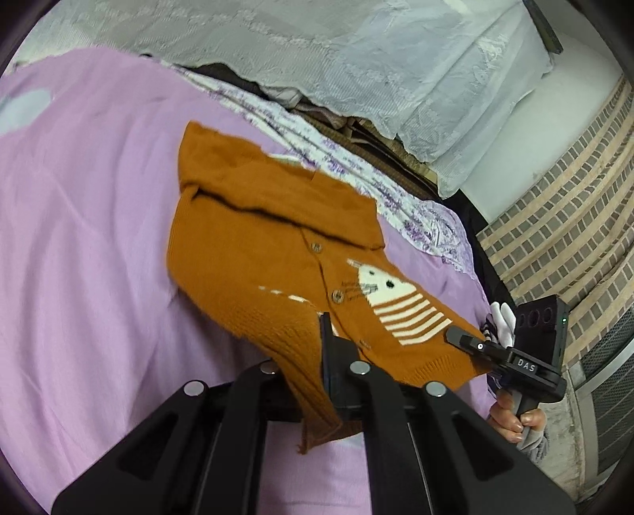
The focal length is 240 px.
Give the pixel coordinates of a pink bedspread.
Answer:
[79,257]

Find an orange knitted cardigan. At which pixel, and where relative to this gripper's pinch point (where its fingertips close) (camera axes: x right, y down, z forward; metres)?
(253, 237), offset (-0.058, -0.057, 0.101)

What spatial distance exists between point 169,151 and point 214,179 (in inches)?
3.29

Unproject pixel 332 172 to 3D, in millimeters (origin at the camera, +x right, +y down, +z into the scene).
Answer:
(37, -177, 469)

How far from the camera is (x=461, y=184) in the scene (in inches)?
34.00

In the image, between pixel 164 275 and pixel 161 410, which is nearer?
pixel 161 410

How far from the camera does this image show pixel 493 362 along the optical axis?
0.182 m

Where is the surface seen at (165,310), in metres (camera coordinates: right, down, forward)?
(-0.104, 0.036, 0.146)

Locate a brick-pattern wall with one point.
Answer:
[574, 206]

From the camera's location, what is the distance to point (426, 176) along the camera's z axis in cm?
82.4

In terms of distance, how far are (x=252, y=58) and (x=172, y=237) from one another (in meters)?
0.600

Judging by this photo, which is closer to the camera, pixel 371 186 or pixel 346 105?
pixel 371 186

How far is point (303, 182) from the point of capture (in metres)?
0.349

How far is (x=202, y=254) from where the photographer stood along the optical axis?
18.0cm

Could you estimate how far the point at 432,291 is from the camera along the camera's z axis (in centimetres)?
43.0

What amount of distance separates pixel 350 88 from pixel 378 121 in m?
0.131

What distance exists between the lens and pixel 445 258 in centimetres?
63.3

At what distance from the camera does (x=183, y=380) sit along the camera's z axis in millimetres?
126

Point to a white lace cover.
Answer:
[317,51]

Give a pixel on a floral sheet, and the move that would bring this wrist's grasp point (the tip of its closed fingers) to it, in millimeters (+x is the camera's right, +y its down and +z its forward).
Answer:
(317, 142), offset (7, -288, 352)

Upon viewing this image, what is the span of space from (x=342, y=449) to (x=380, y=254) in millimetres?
270
